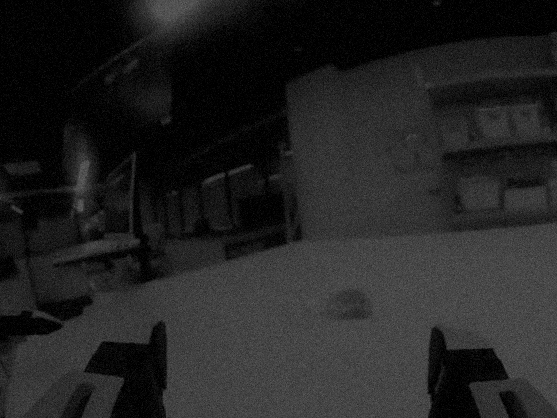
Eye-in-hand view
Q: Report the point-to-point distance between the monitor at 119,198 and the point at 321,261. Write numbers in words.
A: Sixty-five centimetres
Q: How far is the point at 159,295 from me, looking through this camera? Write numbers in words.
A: Fifty-three centimetres
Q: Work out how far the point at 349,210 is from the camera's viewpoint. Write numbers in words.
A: Two hundred sixty-three centimetres
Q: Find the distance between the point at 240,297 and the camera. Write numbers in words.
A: Forty-nine centimetres
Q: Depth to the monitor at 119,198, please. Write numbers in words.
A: Sixty-five centimetres
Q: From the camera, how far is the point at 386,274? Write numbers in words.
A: Fifty centimetres
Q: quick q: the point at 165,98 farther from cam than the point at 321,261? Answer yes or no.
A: No
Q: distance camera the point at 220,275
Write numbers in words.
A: Sixty-nine centimetres
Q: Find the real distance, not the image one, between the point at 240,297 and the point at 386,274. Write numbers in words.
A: Thirty-two centimetres
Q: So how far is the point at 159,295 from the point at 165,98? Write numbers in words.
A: Fifty centimetres
